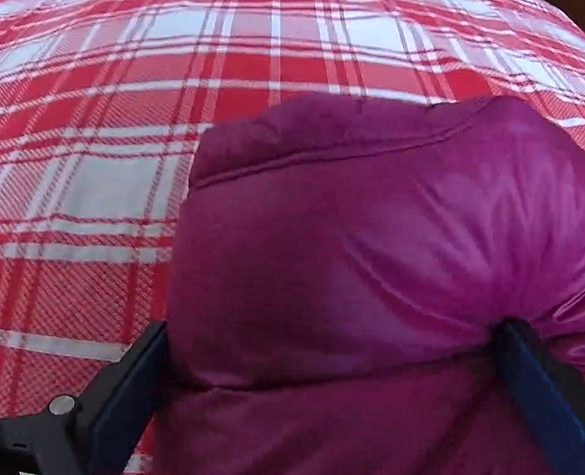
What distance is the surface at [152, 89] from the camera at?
It's about 22 cm away.
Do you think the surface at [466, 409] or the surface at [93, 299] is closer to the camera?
The surface at [466, 409] is the nearer one.
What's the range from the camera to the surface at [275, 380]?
Around 9 cm.
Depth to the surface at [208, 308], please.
Its depth is about 10 cm.
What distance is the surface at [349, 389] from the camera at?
About 9 cm.
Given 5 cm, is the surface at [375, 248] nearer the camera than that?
No
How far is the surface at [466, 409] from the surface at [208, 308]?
Straight line: 7 cm.
